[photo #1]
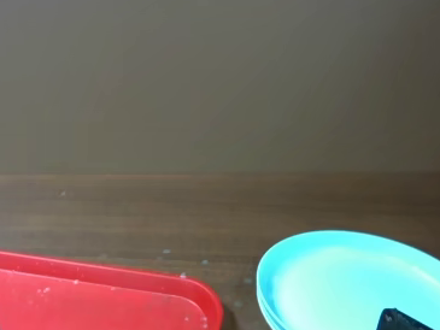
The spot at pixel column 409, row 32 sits 0.54 meters from the camera.
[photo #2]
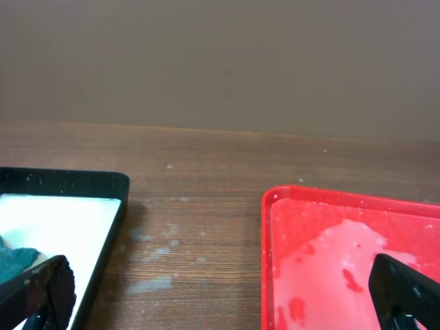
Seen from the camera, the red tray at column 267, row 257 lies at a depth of 0.32 meters.
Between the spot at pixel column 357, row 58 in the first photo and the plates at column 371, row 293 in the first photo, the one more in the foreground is the plates at column 371, row 293 in the first photo.
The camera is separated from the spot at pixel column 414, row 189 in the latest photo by 0.47 meters.
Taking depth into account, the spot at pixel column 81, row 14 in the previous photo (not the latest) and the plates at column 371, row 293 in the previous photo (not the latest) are 0.49 meters apart.
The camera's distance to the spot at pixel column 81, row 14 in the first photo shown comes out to 0.53 meters.
